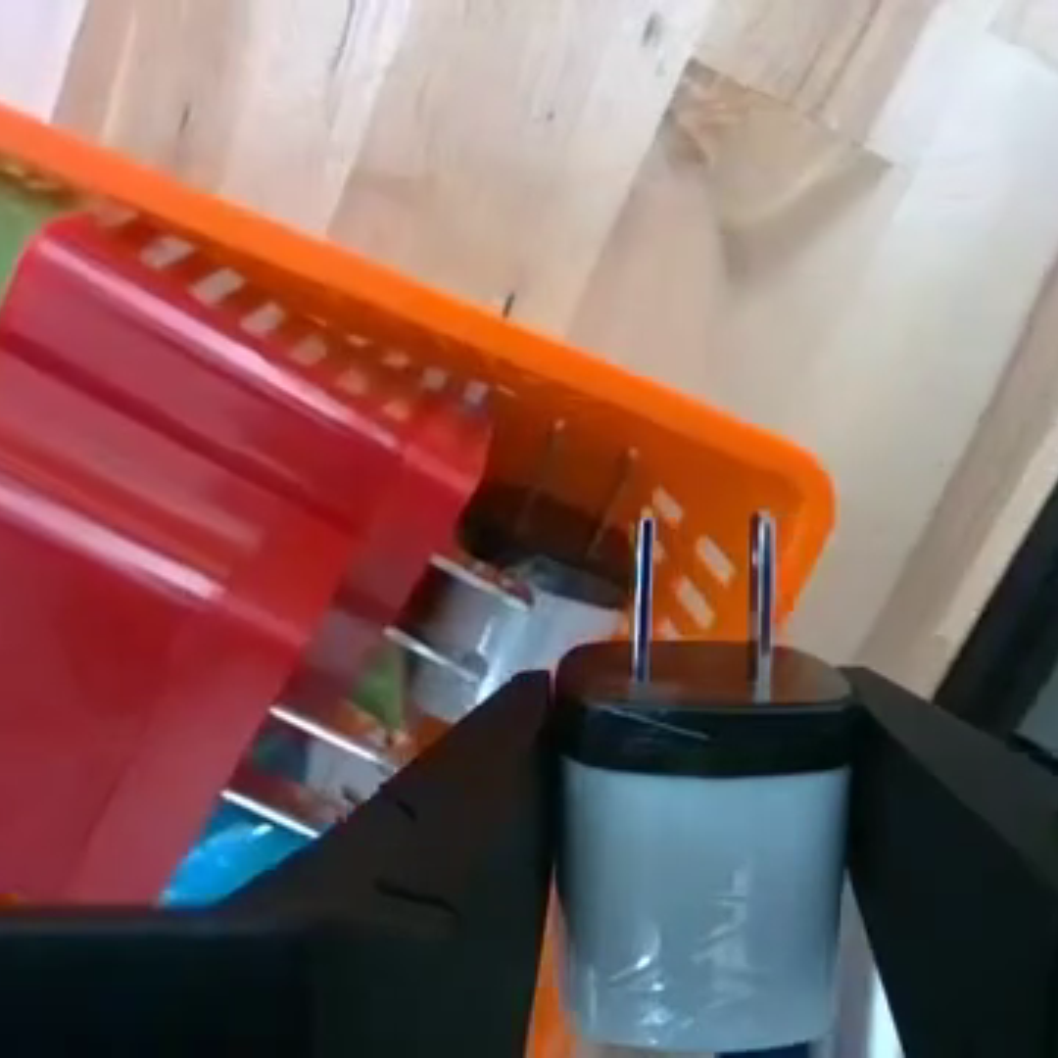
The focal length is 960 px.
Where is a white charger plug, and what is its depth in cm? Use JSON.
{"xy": [697, 839], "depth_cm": 8.3}
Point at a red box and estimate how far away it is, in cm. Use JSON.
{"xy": [19, 618], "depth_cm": 8.7}
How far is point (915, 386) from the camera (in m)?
0.17
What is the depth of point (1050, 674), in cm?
18.5
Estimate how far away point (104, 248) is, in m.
0.10
